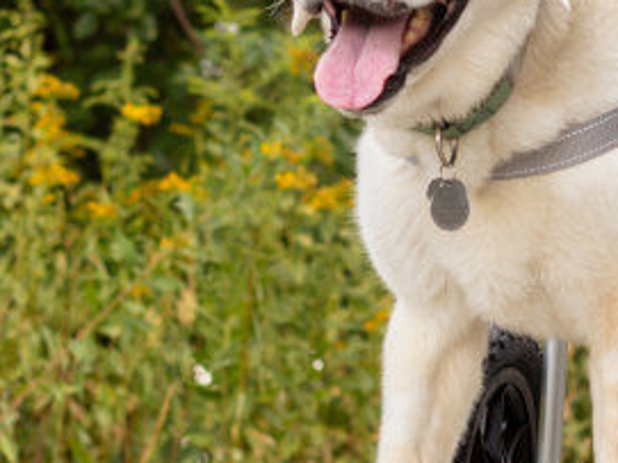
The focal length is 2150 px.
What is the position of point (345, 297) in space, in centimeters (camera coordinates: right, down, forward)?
(11, 20, 651)

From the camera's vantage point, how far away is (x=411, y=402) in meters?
4.02

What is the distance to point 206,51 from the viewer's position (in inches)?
286

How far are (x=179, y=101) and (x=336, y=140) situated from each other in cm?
106

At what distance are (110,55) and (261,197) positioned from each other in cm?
226

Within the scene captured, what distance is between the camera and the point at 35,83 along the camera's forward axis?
19.7 ft

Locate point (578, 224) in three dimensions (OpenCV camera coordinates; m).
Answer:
(0.47, -0.01, 3.75)

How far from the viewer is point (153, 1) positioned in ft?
26.3

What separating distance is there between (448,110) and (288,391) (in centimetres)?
231

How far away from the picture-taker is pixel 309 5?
3.64 meters

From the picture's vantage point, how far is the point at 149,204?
6.64 metres

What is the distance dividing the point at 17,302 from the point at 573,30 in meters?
2.47

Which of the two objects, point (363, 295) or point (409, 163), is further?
point (363, 295)

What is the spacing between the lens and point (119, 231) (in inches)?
241

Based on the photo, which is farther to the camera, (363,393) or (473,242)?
(363,393)

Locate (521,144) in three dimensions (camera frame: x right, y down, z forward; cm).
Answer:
(37, -15, 375)

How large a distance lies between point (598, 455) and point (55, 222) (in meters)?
2.47

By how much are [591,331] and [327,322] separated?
2.36 metres

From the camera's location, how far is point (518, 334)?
4302 millimetres

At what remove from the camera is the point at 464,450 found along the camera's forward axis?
429 centimetres

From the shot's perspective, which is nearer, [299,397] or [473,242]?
[473,242]
